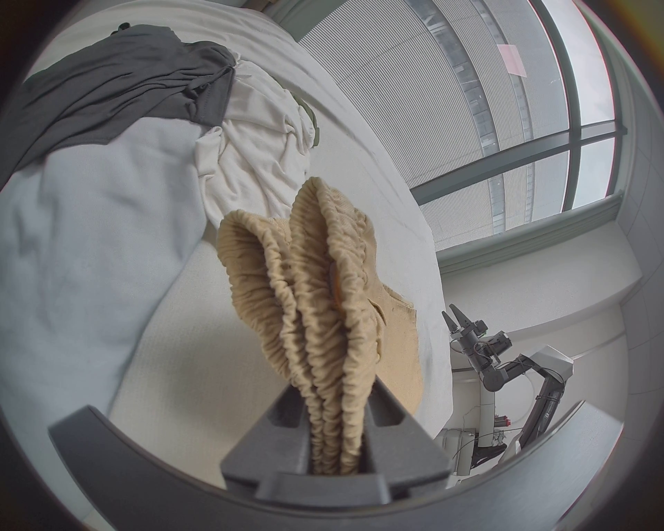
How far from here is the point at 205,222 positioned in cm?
12.0

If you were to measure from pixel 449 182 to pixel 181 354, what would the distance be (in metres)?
1.593

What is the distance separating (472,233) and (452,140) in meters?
0.918

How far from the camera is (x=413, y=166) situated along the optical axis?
1.159 meters

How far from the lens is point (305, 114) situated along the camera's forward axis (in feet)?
0.752

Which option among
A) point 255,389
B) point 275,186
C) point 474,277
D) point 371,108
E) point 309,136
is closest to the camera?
point 255,389

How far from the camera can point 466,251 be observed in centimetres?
146.5

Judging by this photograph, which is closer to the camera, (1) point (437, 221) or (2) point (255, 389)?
(2) point (255, 389)

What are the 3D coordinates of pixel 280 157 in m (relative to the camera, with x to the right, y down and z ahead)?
(-0.054, -0.116, 0.169)

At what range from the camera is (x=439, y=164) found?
1.109m

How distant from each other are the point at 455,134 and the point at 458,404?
9.216 feet

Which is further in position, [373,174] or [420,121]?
[420,121]

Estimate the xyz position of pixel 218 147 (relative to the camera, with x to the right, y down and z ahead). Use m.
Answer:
(-0.095, -0.100, 0.119)

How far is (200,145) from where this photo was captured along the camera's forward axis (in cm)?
10.3

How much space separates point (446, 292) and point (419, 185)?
4.016ft

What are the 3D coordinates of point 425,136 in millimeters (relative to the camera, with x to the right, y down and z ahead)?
(631, -869, 958)

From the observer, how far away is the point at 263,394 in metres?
0.128

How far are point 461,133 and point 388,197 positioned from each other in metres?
1.007

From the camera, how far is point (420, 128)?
0.922 m

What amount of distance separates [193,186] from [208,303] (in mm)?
90

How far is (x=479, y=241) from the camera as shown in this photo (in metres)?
1.395

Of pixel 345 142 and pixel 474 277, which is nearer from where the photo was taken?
pixel 345 142

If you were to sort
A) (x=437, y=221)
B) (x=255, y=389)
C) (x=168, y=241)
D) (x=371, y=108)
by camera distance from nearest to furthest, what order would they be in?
(x=168, y=241), (x=255, y=389), (x=371, y=108), (x=437, y=221)
